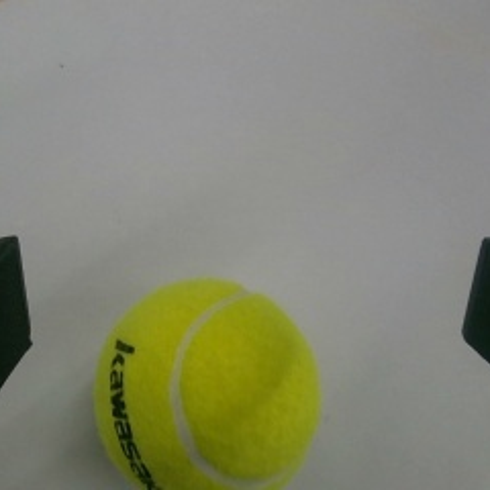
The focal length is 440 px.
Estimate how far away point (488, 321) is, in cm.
8.9
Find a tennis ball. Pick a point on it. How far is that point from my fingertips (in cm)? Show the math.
Where the fingertips would meet: pixel (237, 253), depth: about 11.2 cm
Tennis ball: pixel (205, 393), depth: about 10.6 cm
Forward = object depth - fingertip depth = 10.6 - 11.2 = -0.6 cm
Right of the fingertips: about -0.8 cm
Down from the fingertips: about 3.3 cm
Distance = sqrt(forward^2 + right^2 + down^2) = sqrt((-0.6)^2 + (-0.8)^2 + 3.3^2) = 3.4 cm
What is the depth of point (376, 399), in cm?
18.3
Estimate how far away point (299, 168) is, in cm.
22.5
